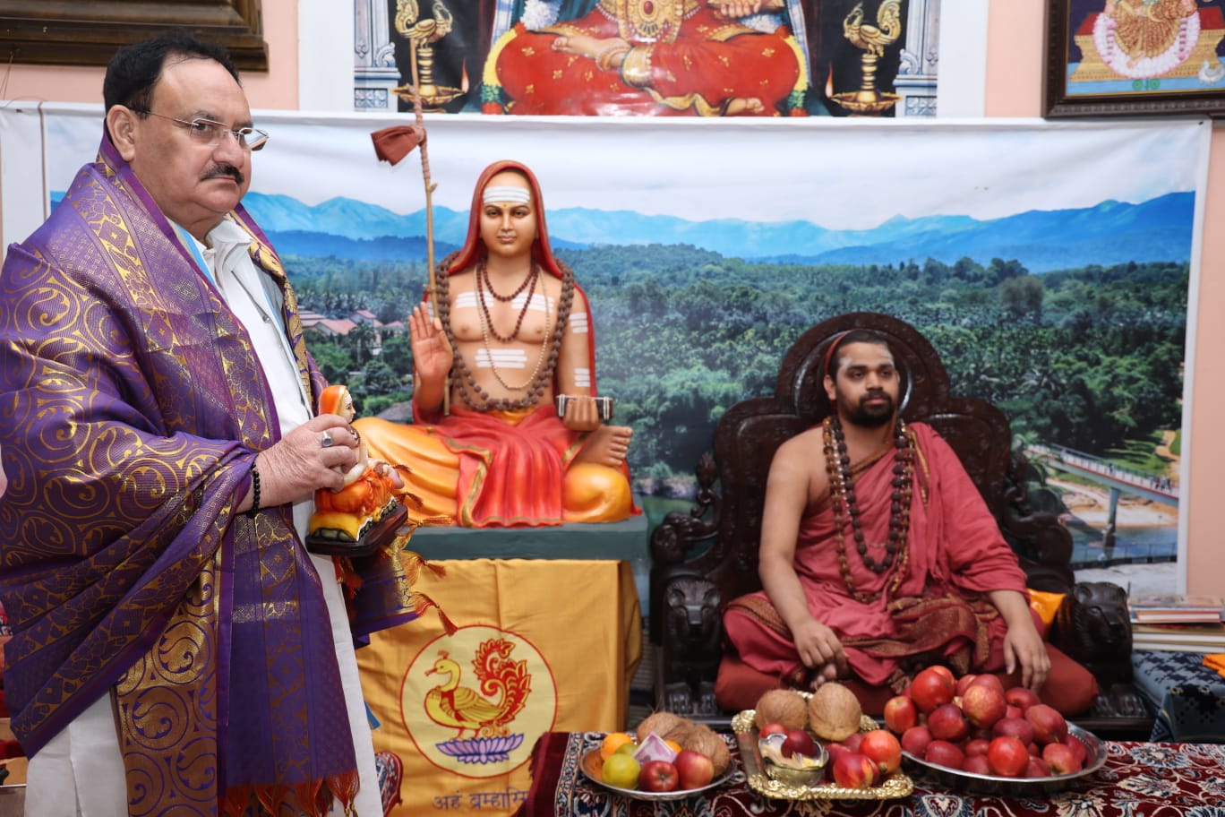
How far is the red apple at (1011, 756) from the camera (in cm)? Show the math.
Endpoints: (987, 756), (1029, 756)
Physical size ≈ 9.8 cm
Size in the image = 1029 - 987 = 42 px
Focal length ≈ 1060 px
Distance from the camera = focal length × physical size / size in the image = 1060 × 9.8 / 42 = 247.3 cm
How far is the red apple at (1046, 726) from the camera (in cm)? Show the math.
Endpoints: (1037, 703), (1056, 742)
Physical size ≈ 10.5 cm
Size in the image = √((1056 - 1037)² + (742 - 703)²) = 43 px
Distance from the camera = focal length × physical size / size in the image = 1060 × 10.5 / 43 = 258.8 cm
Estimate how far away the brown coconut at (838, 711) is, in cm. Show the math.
Endpoints: (834, 681), (834, 741)
Physical size ≈ 15.7 cm
Size in the image = 741 - 681 = 60 px
Distance from the camera = focal length × physical size / size in the image = 1060 × 15.7 / 60 = 277.4 cm
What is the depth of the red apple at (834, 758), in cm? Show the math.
Endpoints: (849, 748), (829, 777)
Physical size ≈ 8.5 cm
Size in the image = √((849 - 829)² + (777 - 748)²) = 35 px
Distance from the camera = focal length × physical size / size in the image = 1060 × 8.5 / 35 = 257.4 cm
